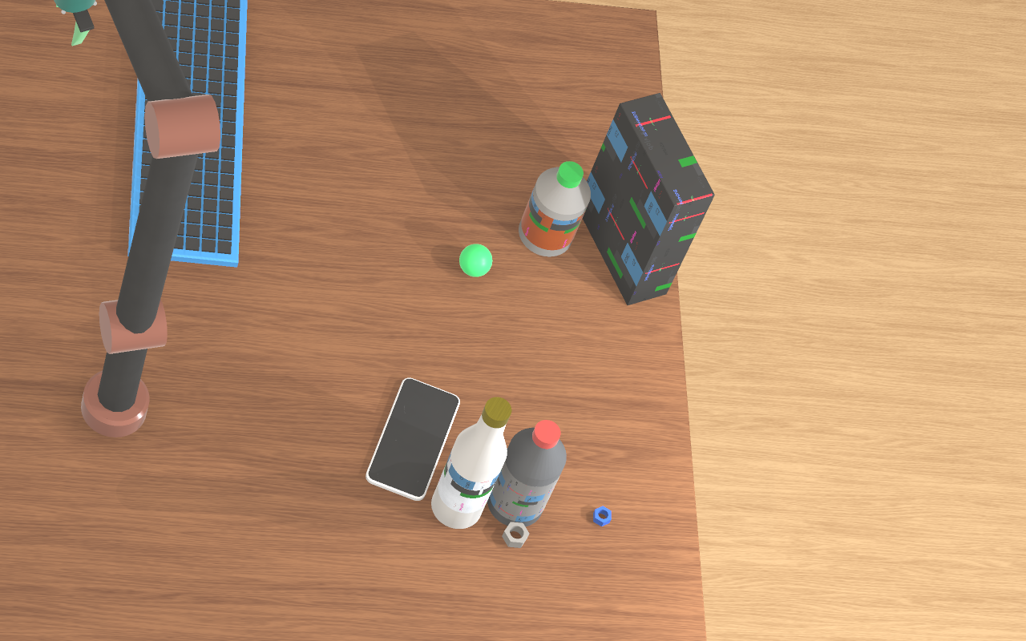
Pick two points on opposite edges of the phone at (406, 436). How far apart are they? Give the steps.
Physical size ≈ 7.2 cm
Edge pixels: (384, 428), (442, 450)
Size in pixels = √((442 - 384)² + (450 - 428)²) = 62 px
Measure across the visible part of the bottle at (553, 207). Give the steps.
Physical size ≈ 6.7 cm
Edge pixels: (529, 197), (581, 219)
Size in pixels = √((581 - 529)² + (219 - 197)²) = 56 px
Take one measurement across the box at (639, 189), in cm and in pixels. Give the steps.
Physical size ≈ 18.7 cm
Edge pixels: (608, 129), (679, 266)
Size in pixels = √((679 - 608)² + (266 - 129)²) = 154 px
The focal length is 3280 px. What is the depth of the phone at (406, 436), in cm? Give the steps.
Depth = focal length · physical size / size in pixels = 3280 · 7.2 / 62 = 380.9 cm
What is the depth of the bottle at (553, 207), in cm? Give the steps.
Depth = focal length · physical size / size in pixels = 3280 · 6.7 / 56 = 392.4 cm
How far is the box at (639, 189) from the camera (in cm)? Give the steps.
Depth = focal length · physical size / size in pixels = 3280 · 18.7 / 154 = 398.3 cm
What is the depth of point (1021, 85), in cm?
546.5
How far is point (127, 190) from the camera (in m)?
3.91
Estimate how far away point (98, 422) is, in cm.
371.2
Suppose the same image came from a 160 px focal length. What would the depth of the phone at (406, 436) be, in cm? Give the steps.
Depth = focal length · physical size / size in pixels = 160 · 7.2 / 62 = 18.6 cm
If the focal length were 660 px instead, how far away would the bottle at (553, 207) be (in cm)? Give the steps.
Depth = focal length · physical size / size in pixels = 660 · 6.7 / 56 = 79.0 cm
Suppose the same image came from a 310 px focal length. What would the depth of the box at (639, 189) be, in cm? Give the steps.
Depth = focal length · physical size / size in pixels = 310 · 18.7 / 154 = 37.6 cm
